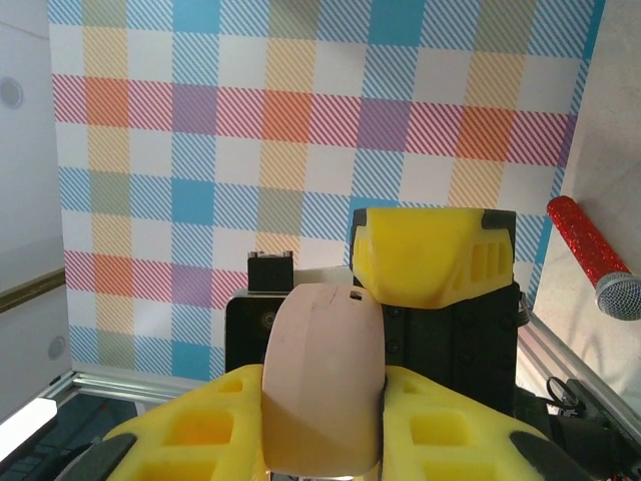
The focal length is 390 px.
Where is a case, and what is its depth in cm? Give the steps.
Position in the image: (323, 381)
Endpoints: (262, 380), (385, 380)
Apparent size = 385 - 262 = 123 px
True size: about 2.6 cm
Depth = focal length * true size / apparent size = 390 * 2.6 / 123 = 8.2 cm
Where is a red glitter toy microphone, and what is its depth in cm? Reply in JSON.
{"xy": [593, 259], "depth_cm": 46.3}
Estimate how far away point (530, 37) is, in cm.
63.8
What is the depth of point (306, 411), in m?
0.079
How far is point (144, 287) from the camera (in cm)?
83.0
